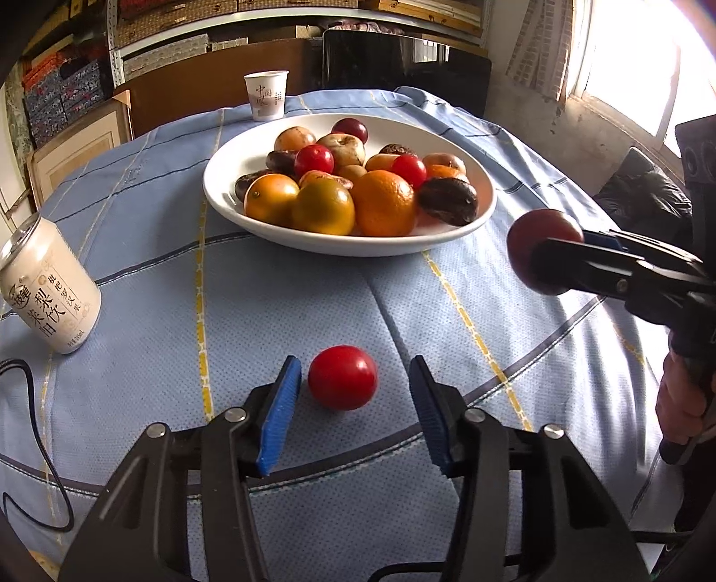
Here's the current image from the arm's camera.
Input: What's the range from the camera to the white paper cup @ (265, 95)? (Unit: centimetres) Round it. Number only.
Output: 33
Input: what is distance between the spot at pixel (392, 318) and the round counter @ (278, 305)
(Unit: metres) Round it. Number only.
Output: 0.07
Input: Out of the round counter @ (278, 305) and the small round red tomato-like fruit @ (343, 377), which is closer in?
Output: small round red tomato-like fruit
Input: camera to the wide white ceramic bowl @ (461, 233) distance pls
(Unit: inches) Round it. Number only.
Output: 6
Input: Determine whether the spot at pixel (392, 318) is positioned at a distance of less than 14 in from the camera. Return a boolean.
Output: true
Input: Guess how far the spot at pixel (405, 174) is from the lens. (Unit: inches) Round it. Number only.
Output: 7
